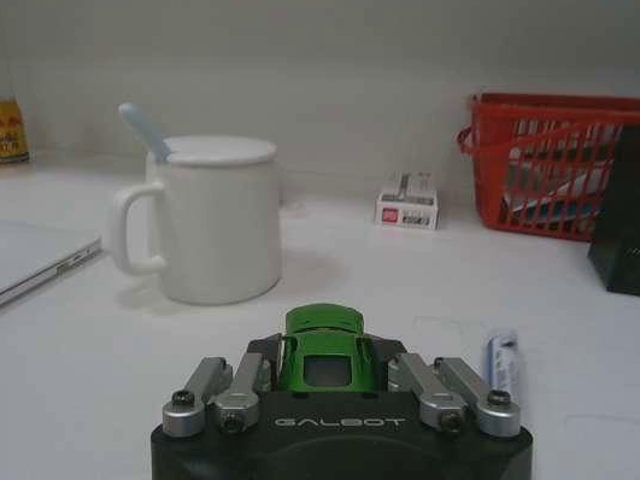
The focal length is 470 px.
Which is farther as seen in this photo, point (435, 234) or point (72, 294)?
point (435, 234)

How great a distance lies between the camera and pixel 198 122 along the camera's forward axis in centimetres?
67.7

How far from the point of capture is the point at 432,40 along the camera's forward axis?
0.56m

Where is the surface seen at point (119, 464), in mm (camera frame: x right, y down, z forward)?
(-80, 90, 182)

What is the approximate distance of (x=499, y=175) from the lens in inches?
16.90

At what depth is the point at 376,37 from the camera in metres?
0.57

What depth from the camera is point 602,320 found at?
305 millimetres

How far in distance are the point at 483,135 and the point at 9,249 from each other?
0.40 meters

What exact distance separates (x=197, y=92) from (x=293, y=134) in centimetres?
15.4

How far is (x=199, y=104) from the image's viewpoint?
2.189ft

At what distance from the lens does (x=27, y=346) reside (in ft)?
0.82

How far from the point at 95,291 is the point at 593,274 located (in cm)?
36.8

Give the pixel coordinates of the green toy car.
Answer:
(326, 347)

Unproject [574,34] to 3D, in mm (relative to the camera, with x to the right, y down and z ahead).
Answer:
(275, -223, 520)

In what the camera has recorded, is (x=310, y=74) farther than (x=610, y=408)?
Yes

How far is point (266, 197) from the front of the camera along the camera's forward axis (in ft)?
0.99

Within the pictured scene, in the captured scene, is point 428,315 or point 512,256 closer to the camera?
point 428,315

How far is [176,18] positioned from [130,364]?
0.55m
